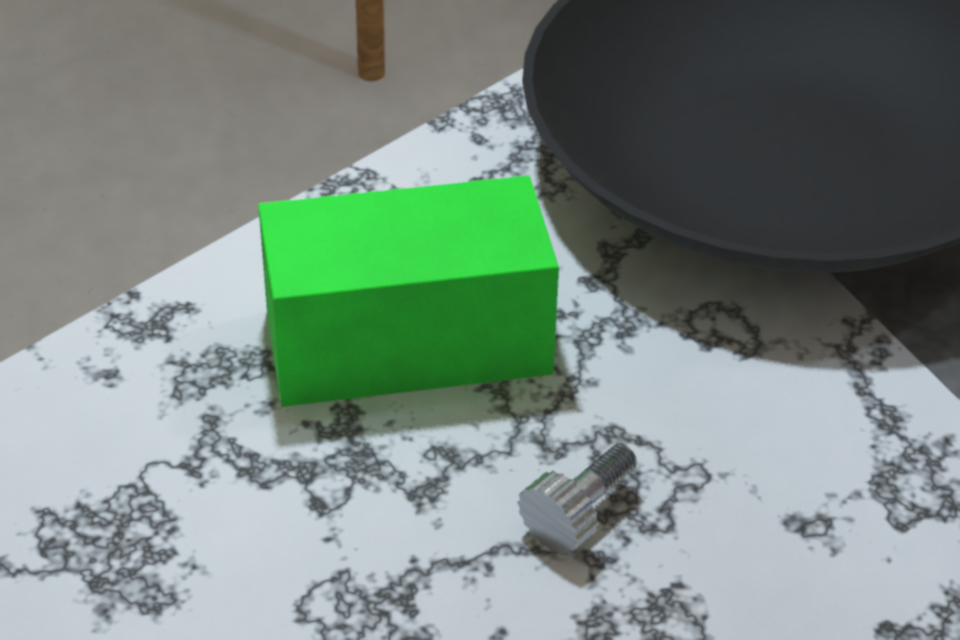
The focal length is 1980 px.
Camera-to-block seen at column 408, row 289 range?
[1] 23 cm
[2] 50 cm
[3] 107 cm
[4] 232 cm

2

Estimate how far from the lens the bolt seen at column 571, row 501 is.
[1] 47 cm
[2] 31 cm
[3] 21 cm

1

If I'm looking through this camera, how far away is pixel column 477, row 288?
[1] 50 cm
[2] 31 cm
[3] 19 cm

1

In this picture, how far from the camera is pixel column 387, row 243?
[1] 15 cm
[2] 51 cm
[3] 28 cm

2

